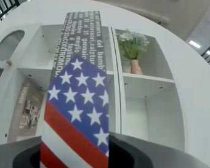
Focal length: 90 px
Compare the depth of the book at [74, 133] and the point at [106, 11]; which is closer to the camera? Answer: The book at [74, 133].
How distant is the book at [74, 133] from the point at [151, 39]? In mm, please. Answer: Around 632 mm.
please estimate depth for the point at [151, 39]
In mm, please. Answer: Around 522 mm.
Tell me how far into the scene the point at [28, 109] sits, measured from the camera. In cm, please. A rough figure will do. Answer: Around 31 cm.
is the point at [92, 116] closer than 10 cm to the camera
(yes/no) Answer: Yes.
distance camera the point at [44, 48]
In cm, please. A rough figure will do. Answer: Around 48 cm.
